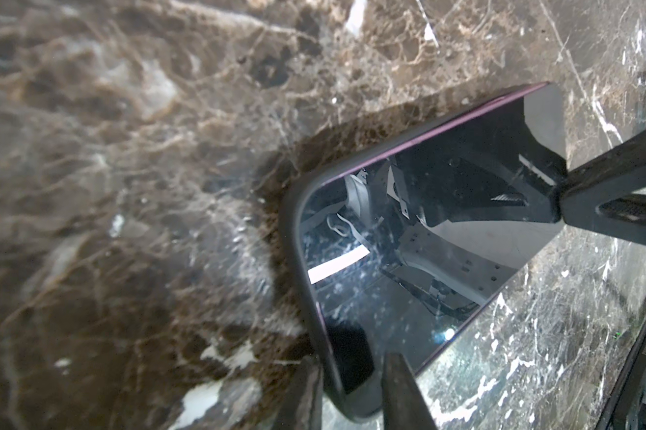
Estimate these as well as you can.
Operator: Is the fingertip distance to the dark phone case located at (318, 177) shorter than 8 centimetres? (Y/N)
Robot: Y
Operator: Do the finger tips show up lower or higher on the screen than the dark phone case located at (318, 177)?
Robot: lower
